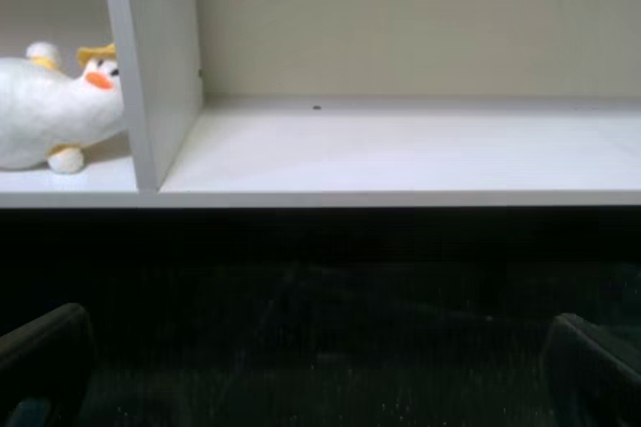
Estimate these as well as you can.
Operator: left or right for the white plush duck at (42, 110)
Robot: left
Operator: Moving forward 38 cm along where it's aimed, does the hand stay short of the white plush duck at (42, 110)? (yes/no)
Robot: No
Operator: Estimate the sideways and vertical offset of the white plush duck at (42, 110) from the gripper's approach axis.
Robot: 18.5 cm left / 3.6 cm down
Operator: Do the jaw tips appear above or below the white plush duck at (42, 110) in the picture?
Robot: Below
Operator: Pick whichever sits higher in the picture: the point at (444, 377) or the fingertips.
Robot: The fingertips
